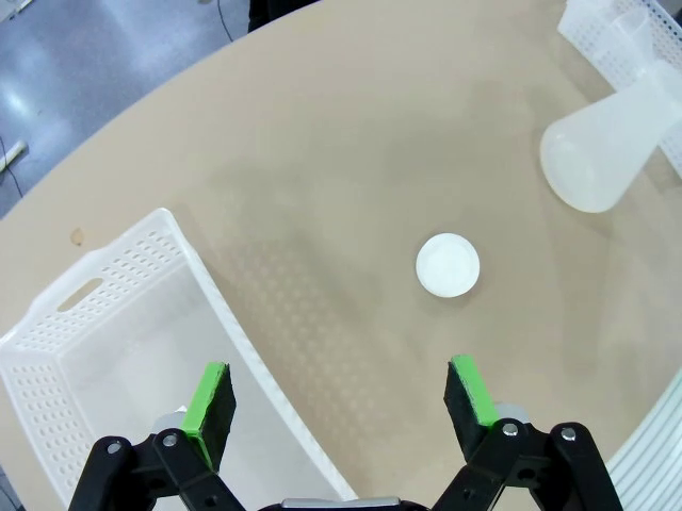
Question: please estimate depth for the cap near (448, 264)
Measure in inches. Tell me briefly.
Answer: It's about 12.4 inches away.

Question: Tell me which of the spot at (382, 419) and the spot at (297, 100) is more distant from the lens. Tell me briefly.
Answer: The spot at (297, 100), it's more distant.

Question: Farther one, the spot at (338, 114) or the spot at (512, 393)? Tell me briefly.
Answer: The spot at (338, 114), by depth.

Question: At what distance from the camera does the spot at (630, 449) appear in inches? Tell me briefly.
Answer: 11.2 inches.

